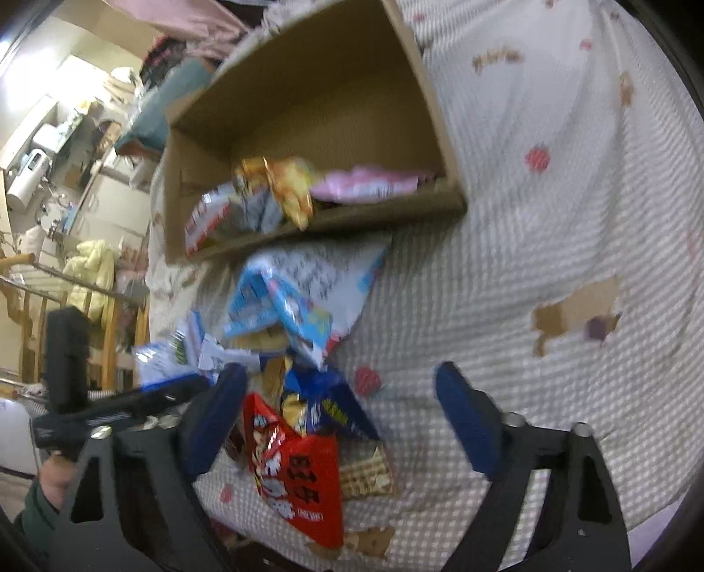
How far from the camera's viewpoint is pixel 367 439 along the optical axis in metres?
0.174

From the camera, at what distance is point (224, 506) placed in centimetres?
20.2

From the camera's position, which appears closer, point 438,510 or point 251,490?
point 438,510

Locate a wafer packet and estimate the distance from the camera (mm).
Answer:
(365, 473), 164 mm

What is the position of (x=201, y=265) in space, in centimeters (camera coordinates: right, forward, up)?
(-20.7, 36.3, 4.0)

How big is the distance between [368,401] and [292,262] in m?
0.113

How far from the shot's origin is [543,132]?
14.7 centimetres

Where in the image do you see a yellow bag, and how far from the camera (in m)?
(291,189), 0.161 m

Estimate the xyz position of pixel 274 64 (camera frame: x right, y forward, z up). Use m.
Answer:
(-0.063, 0.185, 0.219)

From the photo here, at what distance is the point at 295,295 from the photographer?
0.173m

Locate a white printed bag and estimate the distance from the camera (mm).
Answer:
[326, 273], 189 mm

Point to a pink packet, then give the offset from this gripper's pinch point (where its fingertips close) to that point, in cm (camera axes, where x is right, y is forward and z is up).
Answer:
(370, 185), offset (1.7, 2.8, 10.2)

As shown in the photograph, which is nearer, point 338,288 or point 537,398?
point 537,398

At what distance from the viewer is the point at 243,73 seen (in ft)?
0.616

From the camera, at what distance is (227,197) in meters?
0.218

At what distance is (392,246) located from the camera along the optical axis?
20.4 cm

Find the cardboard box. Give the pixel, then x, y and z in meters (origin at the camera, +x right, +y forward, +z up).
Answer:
[308, 110], at (-0.037, 0.256, 0.207)

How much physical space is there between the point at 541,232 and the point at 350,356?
0.167 meters

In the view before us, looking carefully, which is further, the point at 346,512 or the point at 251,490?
the point at 251,490

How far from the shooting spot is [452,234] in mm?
179

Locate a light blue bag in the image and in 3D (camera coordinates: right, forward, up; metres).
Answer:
[286,308], at (-0.034, 0.167, -0.010)

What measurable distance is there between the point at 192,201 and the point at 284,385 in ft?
0.800

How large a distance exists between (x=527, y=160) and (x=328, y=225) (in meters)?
0.164
